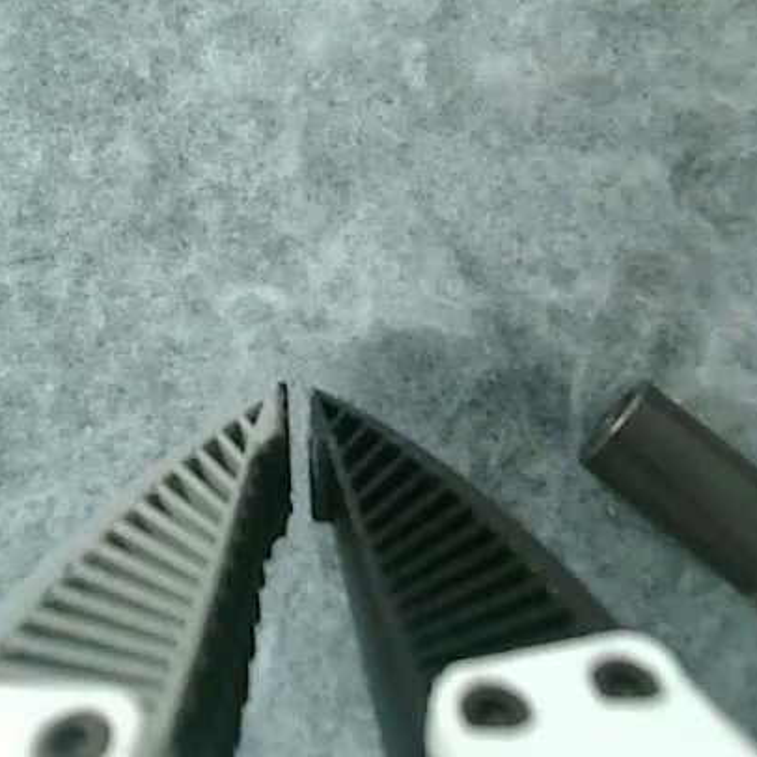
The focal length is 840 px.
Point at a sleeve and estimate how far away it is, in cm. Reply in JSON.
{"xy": [698, 487], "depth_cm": 12.6}
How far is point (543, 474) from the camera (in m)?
0.14
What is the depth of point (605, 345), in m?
0.14
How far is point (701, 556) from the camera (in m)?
0.13
